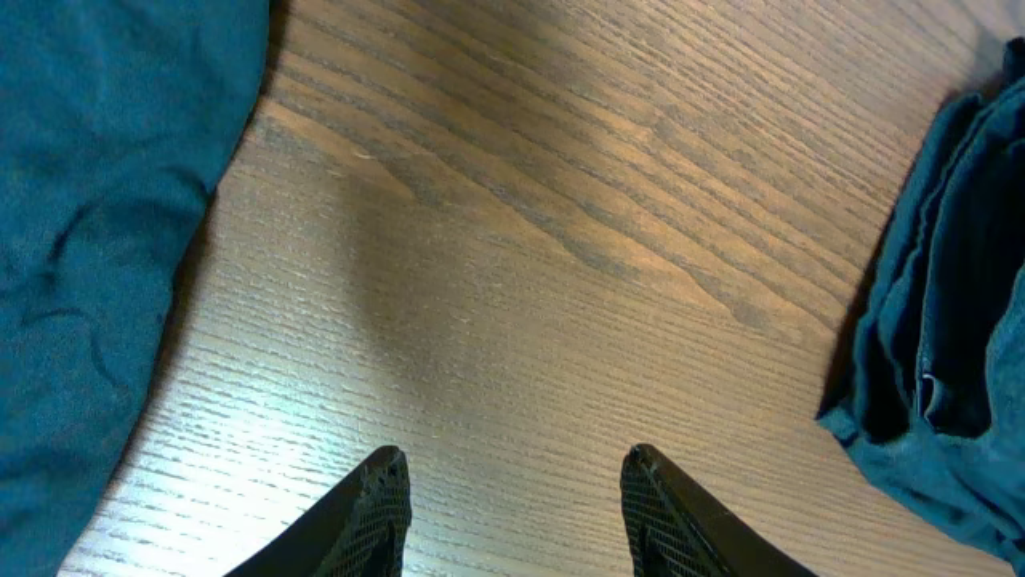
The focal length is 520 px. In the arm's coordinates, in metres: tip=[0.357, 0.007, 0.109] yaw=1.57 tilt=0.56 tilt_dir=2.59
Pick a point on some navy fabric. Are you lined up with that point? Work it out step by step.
Navy fabric: pixel (923, 417)
Where the gripper would land: (419, 376)
Offset right in the image ≈ 0.250 m
Offset up in the image ≈ -0.026 m
Image right, in the arm's axes = (cos(yaw), sin(yaw)) = (cos(1.57), sin(1.57)) = (0.001, 1.000)
Image up, in the arm's axes = (-sin(yaw), cos(yaw)) = (-1.000, 0.001)
Move = offset right * image right + offset up * image up = 0.250 * (0.001, 1.000) + (-0.026) * (-1.000, 0.001) = (0.026, 0.250) m
Goal = tip + move = (0.357, 0.007) + (0.026, 0.250) = (0.383, 0.257) m
Distance to move = sqrt(0.026^2 + 0.250^2) = 0.251 m
Lined up (within 0.02 m)? 0.251 >= 0.02, so no
